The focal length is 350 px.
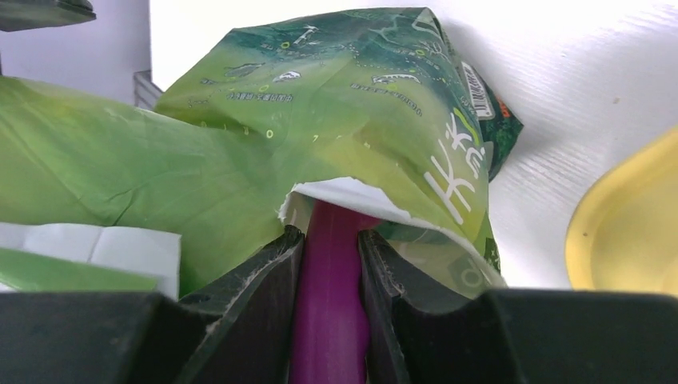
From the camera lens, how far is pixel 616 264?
0.519 ft

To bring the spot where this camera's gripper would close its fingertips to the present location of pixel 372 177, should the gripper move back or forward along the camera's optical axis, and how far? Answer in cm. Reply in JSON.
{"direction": "back", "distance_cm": 2.5}

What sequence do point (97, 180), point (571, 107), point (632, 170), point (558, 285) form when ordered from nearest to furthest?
1. point (97, 180)
2. point (632, 170)
3. point (571, 107)
4. point (558, 285)

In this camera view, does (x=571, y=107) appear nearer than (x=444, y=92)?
No

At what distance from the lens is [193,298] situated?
7.2 cm

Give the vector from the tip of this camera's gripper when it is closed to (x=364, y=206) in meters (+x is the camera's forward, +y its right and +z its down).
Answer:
(-0.033, 0.012, -0.013)

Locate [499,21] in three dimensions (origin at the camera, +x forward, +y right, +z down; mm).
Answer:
(242, 116, -120)

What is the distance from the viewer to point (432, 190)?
13.6cm

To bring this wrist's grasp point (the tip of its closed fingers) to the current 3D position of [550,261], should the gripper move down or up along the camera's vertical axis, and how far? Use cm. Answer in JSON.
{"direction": "down", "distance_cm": 3.8}

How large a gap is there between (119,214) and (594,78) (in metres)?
0.270

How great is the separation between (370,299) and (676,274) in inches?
5.80

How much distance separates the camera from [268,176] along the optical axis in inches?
5.13

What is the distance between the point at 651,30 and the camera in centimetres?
19.5

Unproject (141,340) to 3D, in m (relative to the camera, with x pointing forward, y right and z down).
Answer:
(0.032, -0.018, 0.014)

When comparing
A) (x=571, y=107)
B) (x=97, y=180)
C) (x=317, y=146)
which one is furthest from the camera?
(x=571, y=107)

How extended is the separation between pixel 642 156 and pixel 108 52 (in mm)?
697

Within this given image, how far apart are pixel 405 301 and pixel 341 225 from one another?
0.193ft

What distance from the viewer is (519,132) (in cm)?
25.6

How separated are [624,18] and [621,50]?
18mm

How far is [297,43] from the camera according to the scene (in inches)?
8.05

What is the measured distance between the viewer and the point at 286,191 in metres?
0.123

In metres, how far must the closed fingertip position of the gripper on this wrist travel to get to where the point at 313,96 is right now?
0.060

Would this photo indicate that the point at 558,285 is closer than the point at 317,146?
No

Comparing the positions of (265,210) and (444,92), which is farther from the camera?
(444,92)

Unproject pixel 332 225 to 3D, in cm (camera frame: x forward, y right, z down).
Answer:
(12.2, -0.1, 1.2)

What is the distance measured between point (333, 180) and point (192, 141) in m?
0.056

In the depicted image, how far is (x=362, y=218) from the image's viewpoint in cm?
12.8
